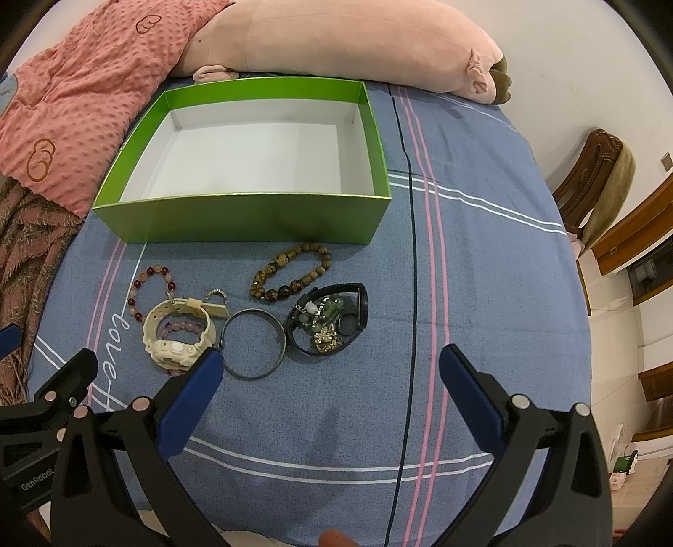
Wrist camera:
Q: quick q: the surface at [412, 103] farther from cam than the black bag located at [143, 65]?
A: Not in view
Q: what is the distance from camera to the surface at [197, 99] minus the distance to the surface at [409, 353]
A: 38 mm
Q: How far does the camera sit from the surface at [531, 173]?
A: 364 mm
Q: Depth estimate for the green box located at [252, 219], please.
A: 207 mm
